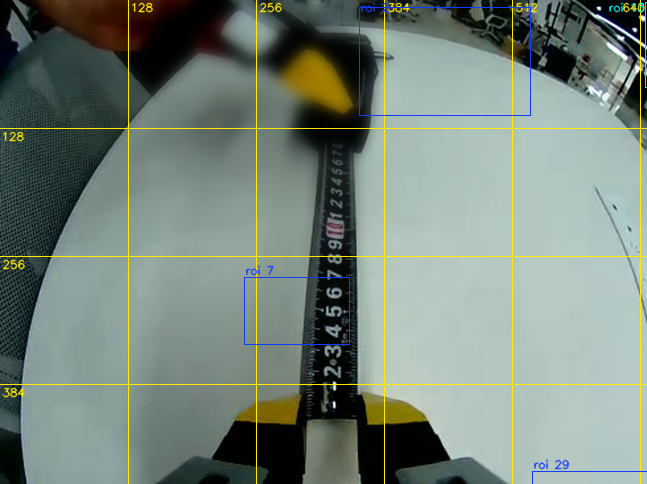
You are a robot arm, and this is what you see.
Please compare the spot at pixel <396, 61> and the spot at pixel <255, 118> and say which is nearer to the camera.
The spot at pixel <255, 118>.

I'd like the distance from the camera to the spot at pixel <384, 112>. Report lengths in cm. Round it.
25 cm.

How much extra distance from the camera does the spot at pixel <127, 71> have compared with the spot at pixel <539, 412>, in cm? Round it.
16 cm.

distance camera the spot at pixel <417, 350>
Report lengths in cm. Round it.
14 cm.

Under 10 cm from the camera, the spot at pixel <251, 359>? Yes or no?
No.

